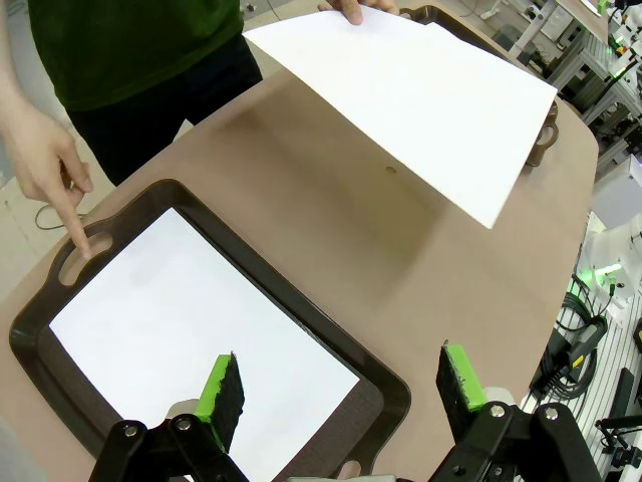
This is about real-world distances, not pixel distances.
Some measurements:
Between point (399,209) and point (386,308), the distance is 142 millimetres.
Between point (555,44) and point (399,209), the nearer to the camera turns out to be point (399,209).
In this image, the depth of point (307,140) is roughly 497 millimetres.
